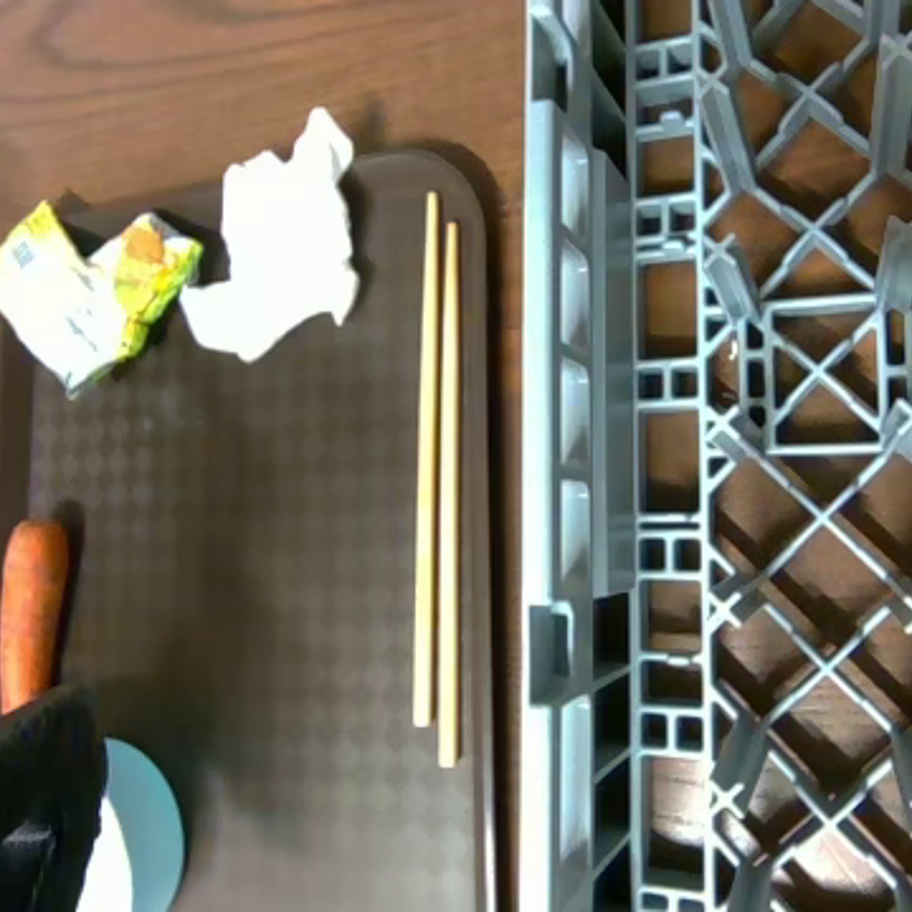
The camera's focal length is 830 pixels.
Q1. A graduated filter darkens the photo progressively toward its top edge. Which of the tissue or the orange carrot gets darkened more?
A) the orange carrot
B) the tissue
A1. B)

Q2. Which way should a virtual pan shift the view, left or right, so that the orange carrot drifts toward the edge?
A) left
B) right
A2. B)

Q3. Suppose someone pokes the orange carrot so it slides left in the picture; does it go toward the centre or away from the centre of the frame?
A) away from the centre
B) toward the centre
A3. A)

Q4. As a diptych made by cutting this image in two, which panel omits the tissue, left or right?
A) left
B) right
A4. B)

